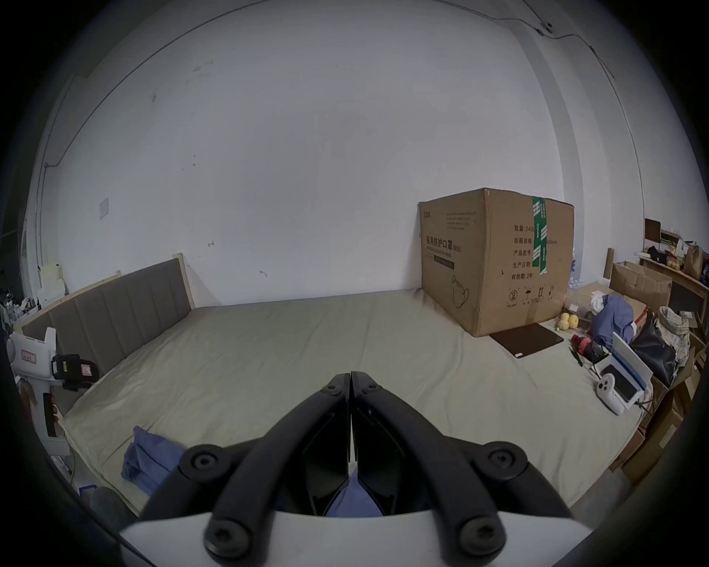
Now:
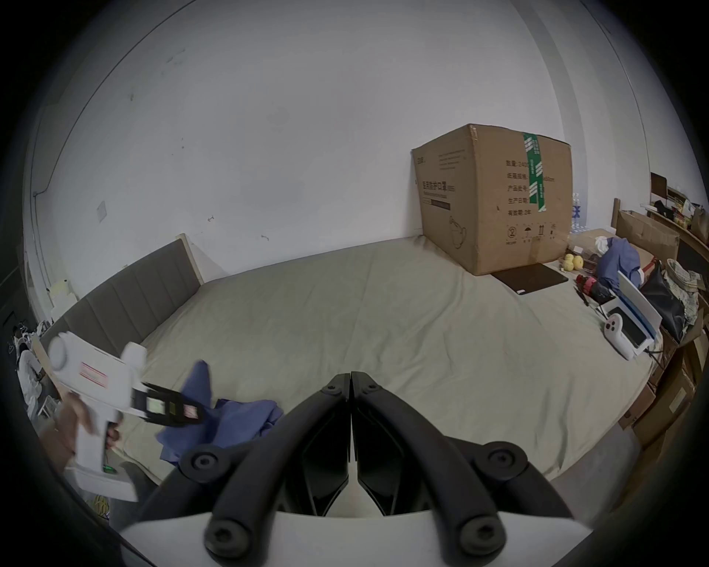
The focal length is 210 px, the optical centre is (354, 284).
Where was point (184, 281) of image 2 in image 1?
[175, 302]
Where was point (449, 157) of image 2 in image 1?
[458, 217]
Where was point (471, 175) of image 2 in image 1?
[480, 239]
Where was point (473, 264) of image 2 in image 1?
[473, 325]
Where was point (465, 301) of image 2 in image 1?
[465, 364]
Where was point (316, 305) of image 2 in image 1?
[313, 356]
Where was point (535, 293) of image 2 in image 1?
[532, 356]
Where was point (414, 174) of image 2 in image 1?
[419, 227]
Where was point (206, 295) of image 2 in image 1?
[197, 322]
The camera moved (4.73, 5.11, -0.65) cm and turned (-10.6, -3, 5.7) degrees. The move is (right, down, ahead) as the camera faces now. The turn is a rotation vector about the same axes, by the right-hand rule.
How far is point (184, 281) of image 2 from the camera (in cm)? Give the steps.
Match in image 1: (175, 302)
Lens distortion: too large to triangulate
Estimated depth ≈ 104.4 cm
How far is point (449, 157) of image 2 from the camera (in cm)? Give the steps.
Match in image 1: (458, 217)
Lens distortion: too large to triangulate
Estimated depth ≈ 62.4 cm
